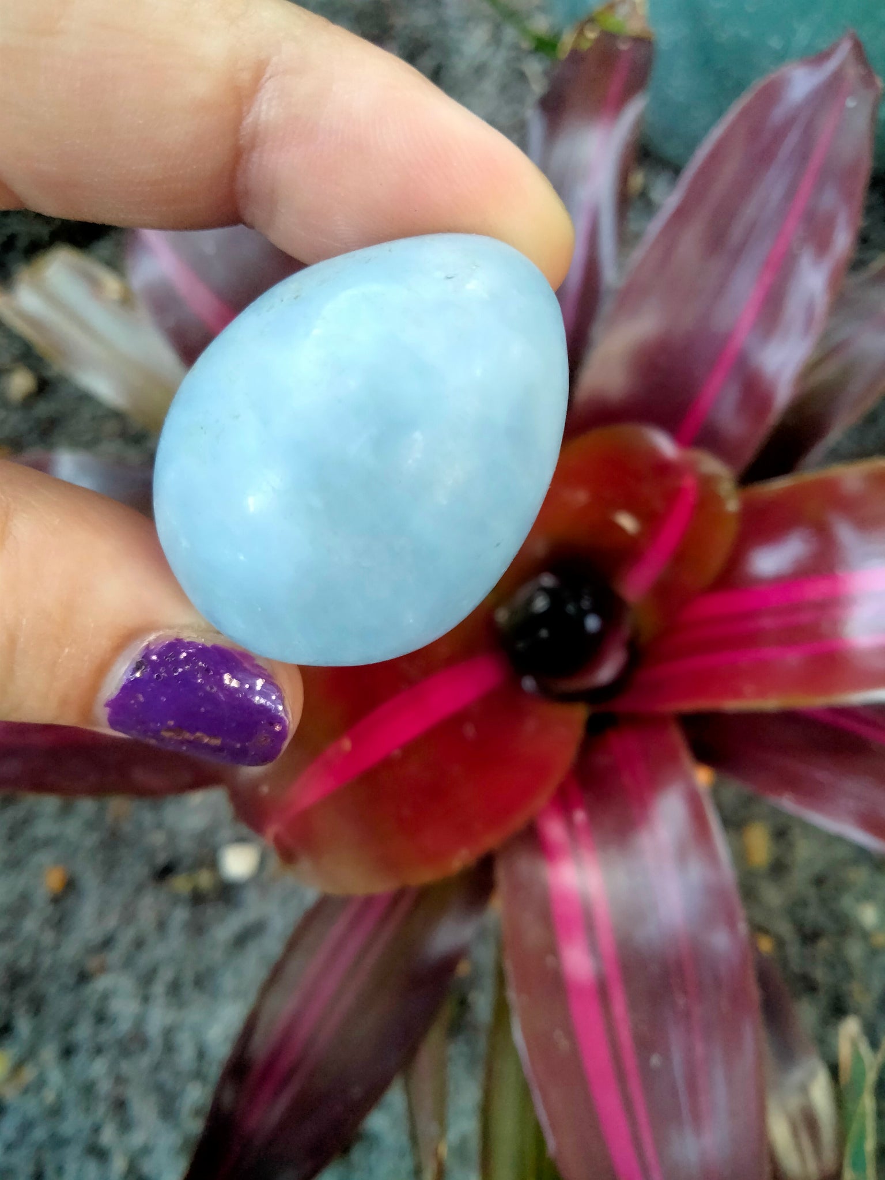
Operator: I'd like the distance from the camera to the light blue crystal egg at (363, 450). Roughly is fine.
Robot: Depth: 0.09 meters.
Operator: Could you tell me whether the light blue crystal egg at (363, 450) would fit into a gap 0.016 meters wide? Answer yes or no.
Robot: no
